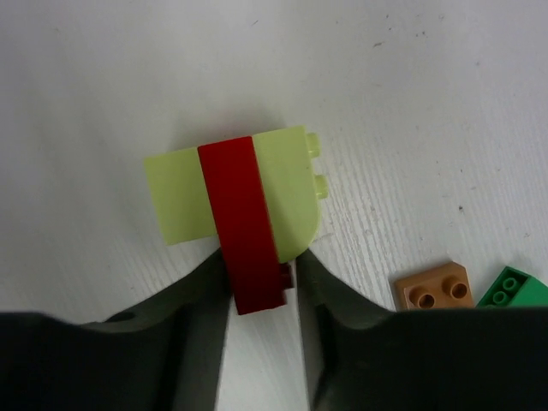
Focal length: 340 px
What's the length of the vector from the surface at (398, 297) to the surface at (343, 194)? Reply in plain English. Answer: The distance separating the surface at (398, 297) and the surface at (343, 194) is roughly 0.056 m.
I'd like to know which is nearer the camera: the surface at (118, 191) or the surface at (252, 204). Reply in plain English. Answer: The nearer to the camera, of the surface at (118, 191) and the surface at (252, 204), is the surface at (252, 204).
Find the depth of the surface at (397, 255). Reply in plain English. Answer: The surface at (397, 255) appears at a camera distance of 0.161 m.
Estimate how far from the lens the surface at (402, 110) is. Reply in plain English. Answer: The surface at (402, 110) is at a depth of 0.151 m.
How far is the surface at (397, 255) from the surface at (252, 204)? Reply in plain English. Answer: Measured in 3D, the distance from the surface at (397, 255) to the surface at (252, 204) is 0.082 m.
